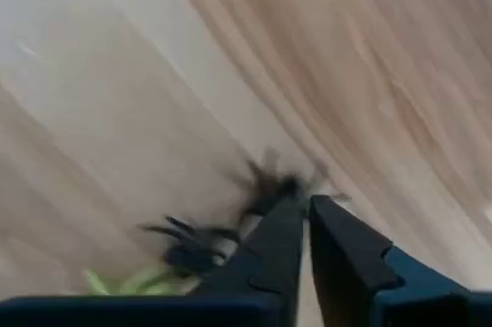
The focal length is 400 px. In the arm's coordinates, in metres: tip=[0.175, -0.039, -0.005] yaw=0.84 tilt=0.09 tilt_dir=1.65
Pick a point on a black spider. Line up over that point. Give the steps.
Black spider: at (266, 183)
Going straight down, the gripper lands at: (306, 197)
Gap right in the image ≈ -0.011 m
Gap up in the image ≈ 0.005 m
Image right, in the arm's axes = (cos(yaw), sin(yaw)) = (cos(0.84), sin(0.84)) = (0.667, 0.745)
Image up, in the arm's axes = (-sin(yaw), cos(yaw)) = (-0.745, 0.667)
Move = gap right × image right + gap up × image up = -0.011 × (0.667, 0.745) + 0.005 × (-0.745, 0.667) = (-0.011, -0.005) m
Target = tip + move = (0.175, -0.039) + (-0.011, -0.005) = (0.164, -0.044) m
Length of the move = √((-0.011)² + (-0.005)²) = 0.012 m
Lined up before moving (within 0.02 m)? 0.012 < 0.02, so yes
